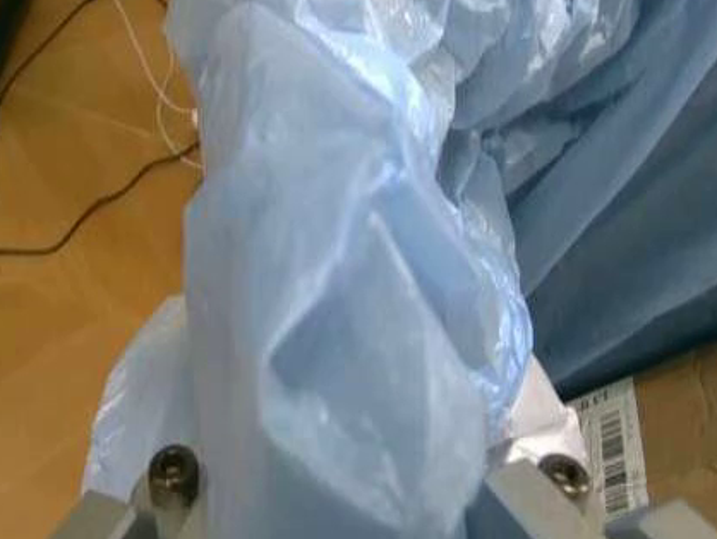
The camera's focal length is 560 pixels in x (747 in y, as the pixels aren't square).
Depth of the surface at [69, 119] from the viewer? 47.1 in.
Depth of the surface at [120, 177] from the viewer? 46.6 in.
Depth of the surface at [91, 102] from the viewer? 49.2 in.
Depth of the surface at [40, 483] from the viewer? 32.7 in.
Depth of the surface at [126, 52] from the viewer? 54.1 in.
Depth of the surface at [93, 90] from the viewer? 49.9 in.
